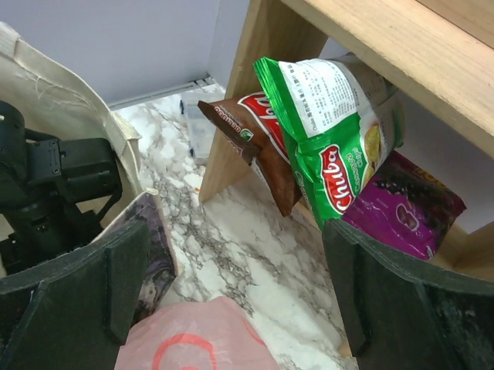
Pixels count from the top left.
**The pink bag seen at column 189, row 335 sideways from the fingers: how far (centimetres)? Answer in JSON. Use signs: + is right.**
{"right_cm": -6.4}

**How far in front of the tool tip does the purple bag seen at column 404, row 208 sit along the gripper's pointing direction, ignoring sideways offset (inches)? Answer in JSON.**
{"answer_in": 5.2}

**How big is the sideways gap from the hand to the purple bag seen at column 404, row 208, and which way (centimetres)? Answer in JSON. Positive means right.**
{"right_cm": 19.6}

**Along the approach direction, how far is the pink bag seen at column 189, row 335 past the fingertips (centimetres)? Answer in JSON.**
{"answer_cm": 1.3}

